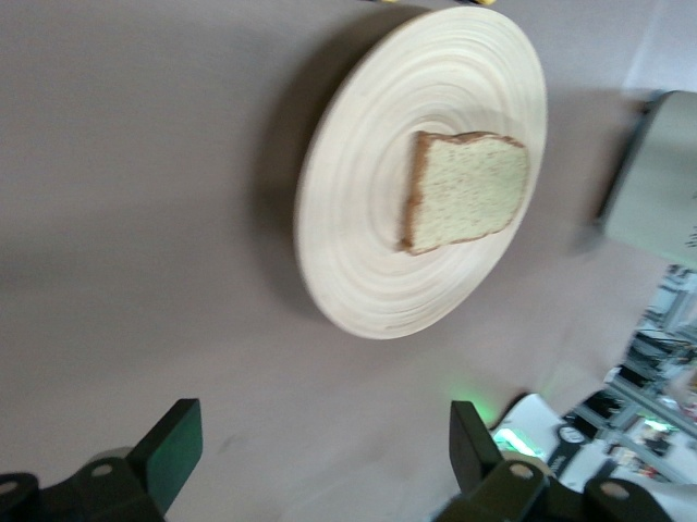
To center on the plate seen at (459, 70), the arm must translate right.
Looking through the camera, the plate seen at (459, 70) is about 35.2 cm away.
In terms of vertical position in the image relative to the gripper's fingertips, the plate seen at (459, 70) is further up.
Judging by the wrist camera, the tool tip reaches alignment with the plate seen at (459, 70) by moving up.
